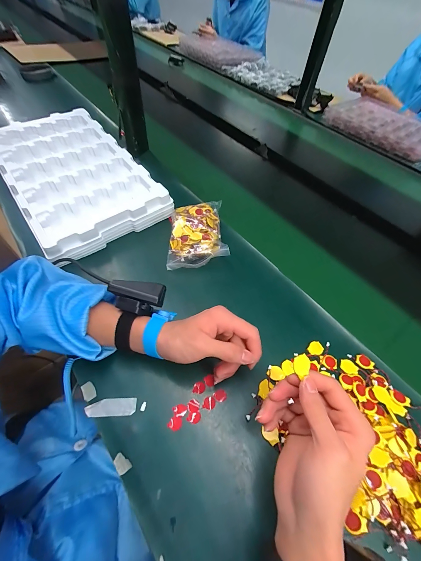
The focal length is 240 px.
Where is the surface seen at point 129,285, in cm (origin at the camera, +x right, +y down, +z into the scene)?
(-10.7, 0.7, 32.3)

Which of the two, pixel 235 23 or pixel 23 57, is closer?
pixel 23 57

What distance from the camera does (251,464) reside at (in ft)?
0.94

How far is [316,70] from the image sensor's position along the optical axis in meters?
0.79

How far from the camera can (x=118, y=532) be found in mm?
372

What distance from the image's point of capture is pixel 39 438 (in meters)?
0.41

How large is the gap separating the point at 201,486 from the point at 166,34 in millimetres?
2107

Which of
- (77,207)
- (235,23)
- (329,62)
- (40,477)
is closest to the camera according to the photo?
(40,477)

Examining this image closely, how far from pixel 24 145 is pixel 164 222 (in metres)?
0.39

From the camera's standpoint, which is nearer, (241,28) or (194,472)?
(194,472)

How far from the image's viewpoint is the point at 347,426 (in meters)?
0.22

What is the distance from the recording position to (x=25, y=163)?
0.52 m

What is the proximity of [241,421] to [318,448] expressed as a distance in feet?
0.42

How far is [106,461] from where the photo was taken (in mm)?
415

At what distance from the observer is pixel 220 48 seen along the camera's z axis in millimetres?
1228

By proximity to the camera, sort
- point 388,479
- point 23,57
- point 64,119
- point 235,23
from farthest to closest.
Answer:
point 235,23 > point 23,57 > point 64,119 > point 388,479

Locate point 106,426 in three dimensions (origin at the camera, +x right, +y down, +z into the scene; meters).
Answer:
(-0.129, 0.182, 0.308)

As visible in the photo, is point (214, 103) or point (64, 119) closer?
point (64, 119)

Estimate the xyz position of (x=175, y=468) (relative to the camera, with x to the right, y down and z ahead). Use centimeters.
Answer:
(-4.1, 21.8, 28.6)

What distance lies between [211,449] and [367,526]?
17.8 centimetres

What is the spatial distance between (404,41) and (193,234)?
4.003ft

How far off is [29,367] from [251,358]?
2.543 ft

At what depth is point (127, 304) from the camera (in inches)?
12.23
